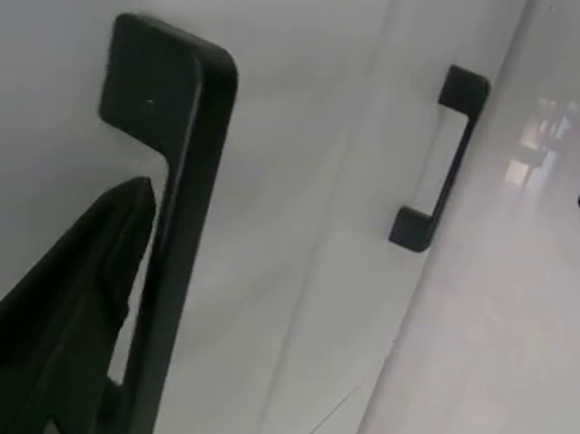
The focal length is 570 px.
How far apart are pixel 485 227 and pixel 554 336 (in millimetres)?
111

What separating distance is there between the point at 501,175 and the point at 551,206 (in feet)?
0.157

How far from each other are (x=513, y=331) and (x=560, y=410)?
81 millimetres

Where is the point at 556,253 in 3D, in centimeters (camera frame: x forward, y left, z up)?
(45.5, -22.3, -3.1)

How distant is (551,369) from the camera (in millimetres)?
474

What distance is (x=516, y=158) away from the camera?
1.499 feet

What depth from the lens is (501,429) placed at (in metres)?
0.506

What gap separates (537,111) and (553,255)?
0.120 meters

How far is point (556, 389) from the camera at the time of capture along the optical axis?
0.475m

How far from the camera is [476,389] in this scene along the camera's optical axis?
0.510m

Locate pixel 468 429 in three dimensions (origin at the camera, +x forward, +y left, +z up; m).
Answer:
(0.522, -0.170, -0.204)

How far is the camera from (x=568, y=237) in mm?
448

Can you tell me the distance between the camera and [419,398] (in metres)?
0.542

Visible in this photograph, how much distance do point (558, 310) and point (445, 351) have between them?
110mm

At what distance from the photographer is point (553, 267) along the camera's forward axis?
0.458 m

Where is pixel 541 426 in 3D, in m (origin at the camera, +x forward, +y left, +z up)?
(0.487, -0.226, -0.189)

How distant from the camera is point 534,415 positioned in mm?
488
